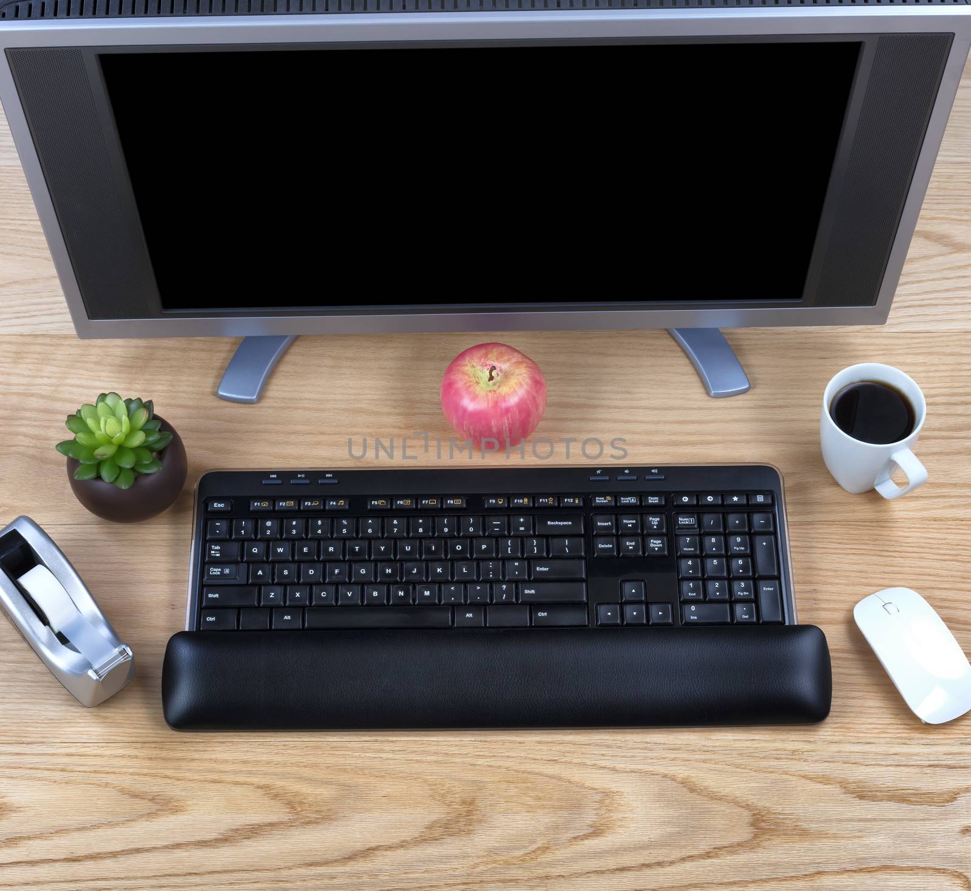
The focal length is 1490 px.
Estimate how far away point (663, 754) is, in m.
1.039
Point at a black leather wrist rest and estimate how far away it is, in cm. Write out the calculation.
Pixel: (497, 678)
Endpoints: (162, 683), (828, 674)
Size in the image = √((828 - 162)² + (683 - 674)²) = 666 px
Physical size ≈ 46.7 cm
Depth = focal length × physical size / size in the image = 1490 × 46.7 / 666 = 104.5 cm
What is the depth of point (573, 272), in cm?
114.5
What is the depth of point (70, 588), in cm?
105.9
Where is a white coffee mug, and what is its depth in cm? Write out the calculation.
Pixel: (871, 455)
Endpoints: (866, 362), (883, 497)
Size in the image = √((883 - 866)² + (497 - 362)²) = 136 px
Physical size ≈ 10.1 cm
Depth = focal length × physical size / size in the image = 1490 × 10.1 / 136 = 110.7 cm
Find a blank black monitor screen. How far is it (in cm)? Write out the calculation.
Pixel: (479, 174)
Endpoints: (129, 174), (828, 168)
Size in the image = √((828 - 129)² + (174 - 168)²) = 699 px
Physical size ≈ 50.4 cm
Depth = focal length × physical size / size in the image = 1490 × 50.4 / 699 = 107.4 cm
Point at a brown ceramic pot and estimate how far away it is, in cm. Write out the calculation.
Pixel: (140, 489)
Endpoints: (84, 505), (187, 467)
Size in the image = √((187 - 84)² + (505 - 467)²) = 110 px
Physical size ≈ 8.2 cm
Depth = focal length × physical size / size in the image = 1490 × 8.2 / 110 = 111.1 cm
